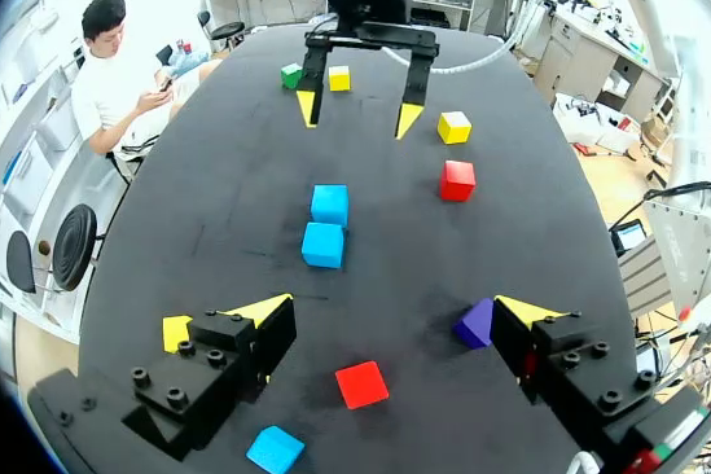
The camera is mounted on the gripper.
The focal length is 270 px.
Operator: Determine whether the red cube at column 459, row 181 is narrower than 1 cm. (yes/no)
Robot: no
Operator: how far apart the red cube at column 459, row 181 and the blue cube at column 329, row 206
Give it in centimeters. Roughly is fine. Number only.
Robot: 13
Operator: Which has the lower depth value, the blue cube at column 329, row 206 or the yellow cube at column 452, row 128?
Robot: blue cube
